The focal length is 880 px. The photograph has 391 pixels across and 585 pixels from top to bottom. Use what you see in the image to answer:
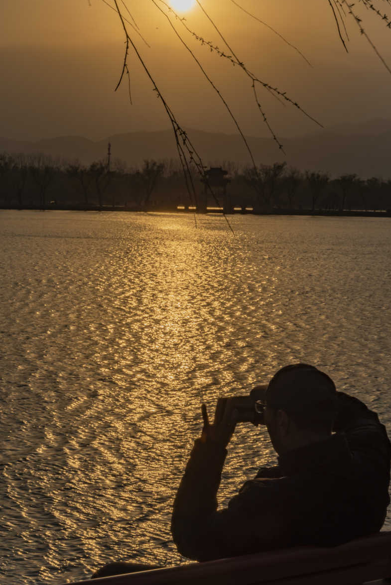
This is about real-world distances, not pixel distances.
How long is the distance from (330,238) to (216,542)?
38599 millimetres

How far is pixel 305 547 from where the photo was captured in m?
2.11

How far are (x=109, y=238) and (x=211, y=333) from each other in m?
25.4

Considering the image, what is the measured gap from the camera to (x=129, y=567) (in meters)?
2.50

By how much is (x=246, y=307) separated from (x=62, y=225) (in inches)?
1446

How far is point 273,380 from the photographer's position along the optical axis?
2224mm

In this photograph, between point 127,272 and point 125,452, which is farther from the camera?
point 127,272

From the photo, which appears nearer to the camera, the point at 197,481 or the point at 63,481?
the point at 197,481

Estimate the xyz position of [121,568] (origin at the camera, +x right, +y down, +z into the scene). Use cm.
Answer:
(-21, 80, 253)

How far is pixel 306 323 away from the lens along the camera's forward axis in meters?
12.5

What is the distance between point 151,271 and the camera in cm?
2146

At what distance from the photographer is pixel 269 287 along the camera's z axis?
17.6 metres

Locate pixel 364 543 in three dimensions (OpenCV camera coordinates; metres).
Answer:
(0.42, 0.62, 2.18)

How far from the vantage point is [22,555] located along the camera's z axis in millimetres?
4391

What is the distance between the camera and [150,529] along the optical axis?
4.79 m

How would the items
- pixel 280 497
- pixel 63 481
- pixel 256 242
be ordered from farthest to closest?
pixel 256 242 > pixel 63 481 > pixel 280 497

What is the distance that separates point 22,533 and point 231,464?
1783 mm

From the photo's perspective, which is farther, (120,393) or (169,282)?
(169,282)

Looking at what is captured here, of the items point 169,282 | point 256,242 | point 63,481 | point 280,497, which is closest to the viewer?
point 280,497

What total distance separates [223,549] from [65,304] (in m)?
12.4

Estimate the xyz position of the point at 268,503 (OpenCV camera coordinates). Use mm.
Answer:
(181, 521, 2169)

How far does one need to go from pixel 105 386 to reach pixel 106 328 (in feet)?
12.1

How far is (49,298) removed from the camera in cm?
1516
